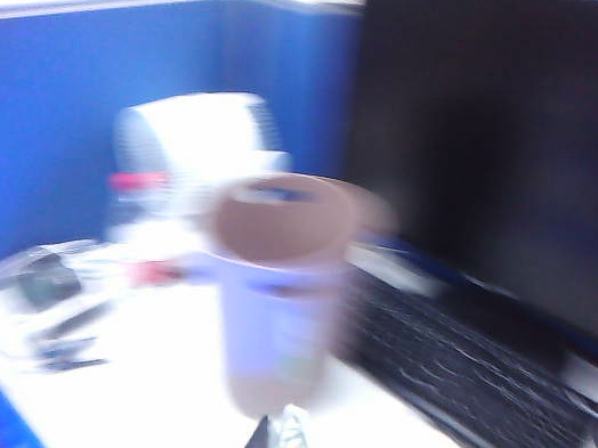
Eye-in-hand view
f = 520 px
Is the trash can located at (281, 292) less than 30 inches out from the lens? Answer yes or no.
Yes.

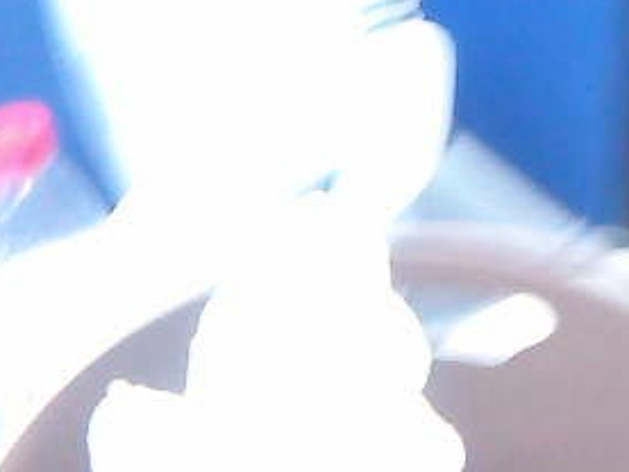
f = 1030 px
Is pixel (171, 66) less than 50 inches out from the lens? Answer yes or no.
Yes.

